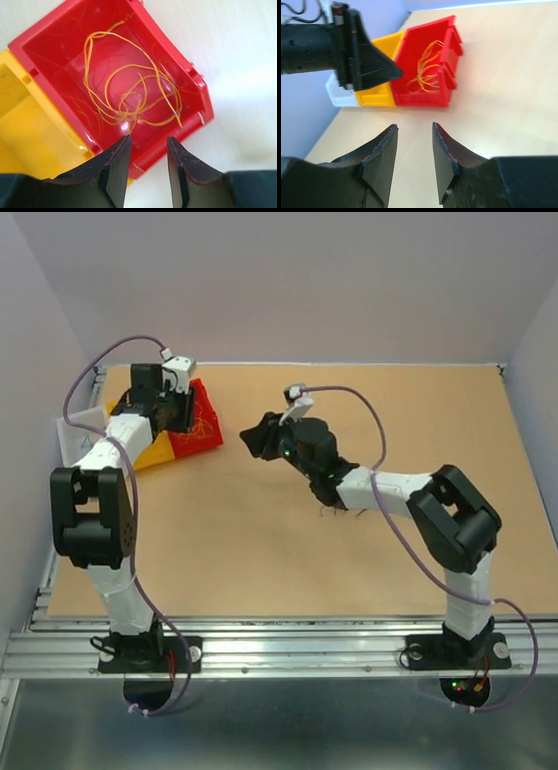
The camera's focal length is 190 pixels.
- Is the yellow bin seen at [29, 120] left or right of the gripper, and by how much?
- Roughly 16.0cm to the left for the yellow bin seen at [29, 120].
- Is the red bin seen at [194, 82] left or right of the gripper, and by how much?
- Roughly 4.2cm to the right for the red bin seen at [194, 82].
- depth from camera for the yellow bin seen at [29, 120]
- That's 24.5cm.
